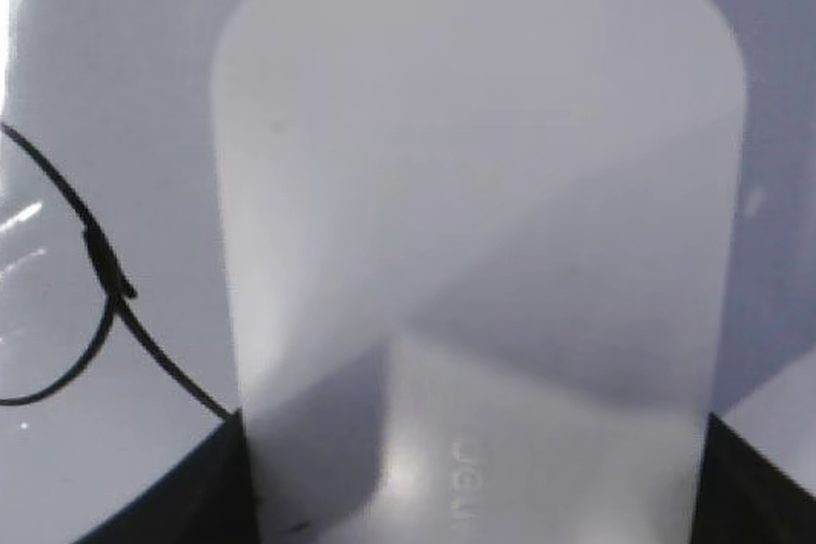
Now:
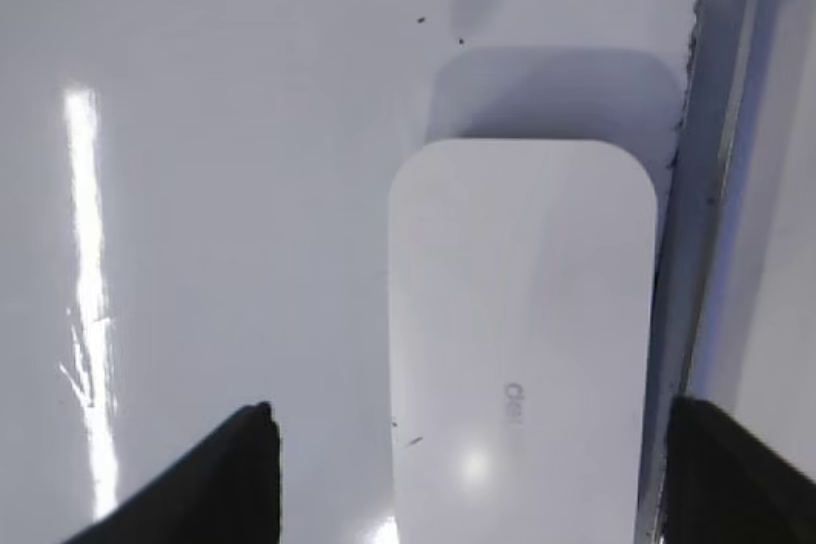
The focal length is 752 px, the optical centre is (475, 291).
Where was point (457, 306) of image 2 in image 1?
out of view
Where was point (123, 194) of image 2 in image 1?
out of view
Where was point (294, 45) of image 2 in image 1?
out of view
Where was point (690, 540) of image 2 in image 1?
on the gripper
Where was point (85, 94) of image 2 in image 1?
out of view
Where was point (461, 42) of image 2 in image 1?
out of view
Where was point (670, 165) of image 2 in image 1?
out of view
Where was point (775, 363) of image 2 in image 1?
out of view
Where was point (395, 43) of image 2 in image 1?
out of view
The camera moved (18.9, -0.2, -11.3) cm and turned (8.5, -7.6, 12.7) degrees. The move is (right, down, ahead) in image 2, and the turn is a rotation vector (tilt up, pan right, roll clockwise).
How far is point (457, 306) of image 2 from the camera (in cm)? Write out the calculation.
In image 1: out of view, so can't triangulate
Depth ≈ 18.0 cm
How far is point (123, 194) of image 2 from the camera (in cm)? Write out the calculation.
In image 1: out of view, so can't triangulate
Depth ≈ 21.0 cm
